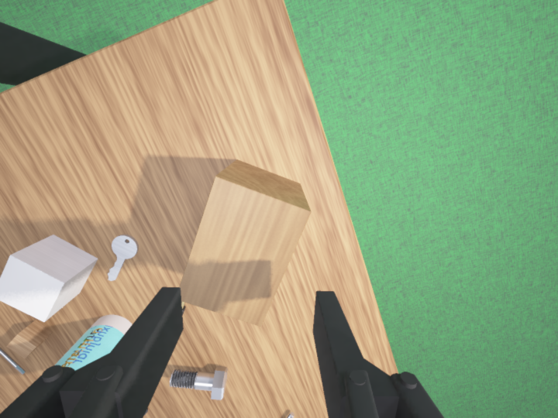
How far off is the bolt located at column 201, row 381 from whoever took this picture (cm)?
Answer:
27.3
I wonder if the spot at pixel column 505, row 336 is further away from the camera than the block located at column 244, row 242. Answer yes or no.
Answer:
Yes
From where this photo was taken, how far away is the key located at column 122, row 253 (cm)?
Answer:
25.1
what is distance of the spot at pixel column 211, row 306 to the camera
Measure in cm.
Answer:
17.4
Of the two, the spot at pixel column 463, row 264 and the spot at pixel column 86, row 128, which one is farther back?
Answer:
spot at pixel column 463, row 264
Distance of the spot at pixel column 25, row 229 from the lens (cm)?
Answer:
24.8
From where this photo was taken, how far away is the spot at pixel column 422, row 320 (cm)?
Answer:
110.2
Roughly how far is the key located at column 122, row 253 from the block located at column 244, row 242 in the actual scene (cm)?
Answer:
15.0
